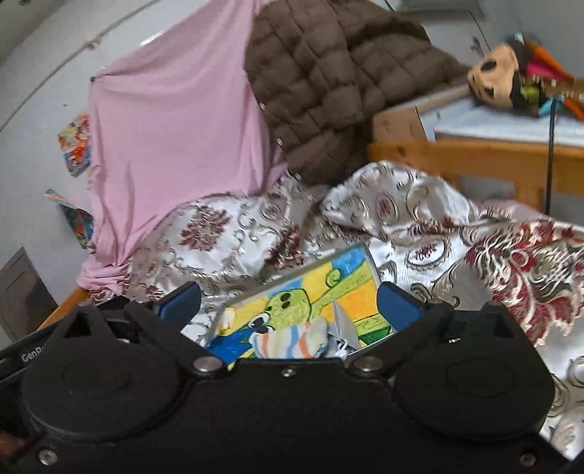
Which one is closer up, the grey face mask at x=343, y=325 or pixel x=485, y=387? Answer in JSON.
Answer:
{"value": "pixel x=485, y=387"}
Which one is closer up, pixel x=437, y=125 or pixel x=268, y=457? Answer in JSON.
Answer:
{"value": "pixel x=268, y=457"}
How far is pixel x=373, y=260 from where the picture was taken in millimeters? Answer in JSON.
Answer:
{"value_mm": 484}
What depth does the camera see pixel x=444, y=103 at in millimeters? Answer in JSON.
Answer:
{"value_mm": 523}
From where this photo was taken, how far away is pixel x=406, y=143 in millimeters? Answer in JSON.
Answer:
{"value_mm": 534}
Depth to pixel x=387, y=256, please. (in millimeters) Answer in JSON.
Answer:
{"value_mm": 469}
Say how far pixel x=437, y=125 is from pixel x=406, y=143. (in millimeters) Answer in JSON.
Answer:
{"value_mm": 88}
